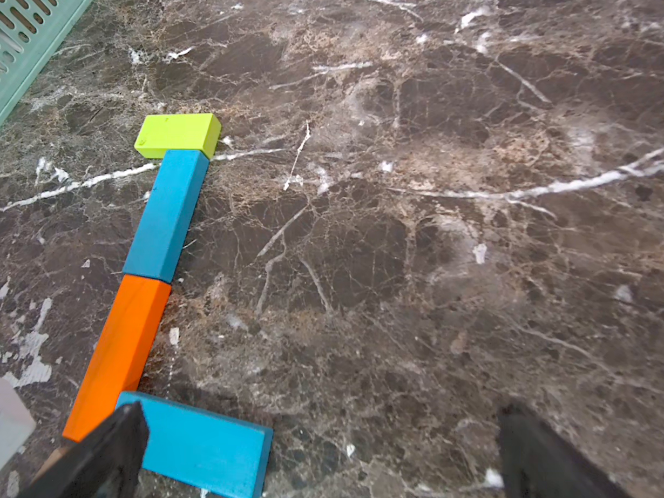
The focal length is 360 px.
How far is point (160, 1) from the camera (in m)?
0.38
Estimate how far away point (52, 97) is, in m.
0.35
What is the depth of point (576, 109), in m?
0.23
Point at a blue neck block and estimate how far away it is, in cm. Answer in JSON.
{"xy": [169, 217], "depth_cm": 24.6}
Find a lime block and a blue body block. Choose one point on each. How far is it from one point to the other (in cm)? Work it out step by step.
Lime block: pixel (177, 135), depth ≈ 27.4 cm
Blue body block: pixel (206, 446), depth ≈ 18.5 cm
Gap in the image plane ≈ 17.4 cm
Depth gap = 27.4 - 18.5 = 8.9 cm
Straight-line distance = sqrt(gap in the image plane^2 + depth gap^2) = sqrt(17.4^2 + 8.9^2) = 19.5 cm
